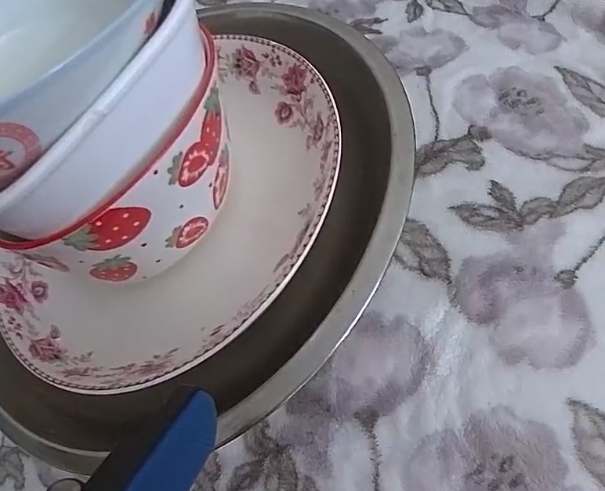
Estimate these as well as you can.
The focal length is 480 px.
Q1. Which is more close to camera, pixel (397, 350) or pixel (79, 200)?
A1. pixel (79, 200)

Q2. Depth reading at pixel (497, 77)?
A2. 25.0 cm

Q3. Figure out whether pixel (475, 280) or pixel (351, 165) is nearer the camera.
A3. pixel (351, 165)

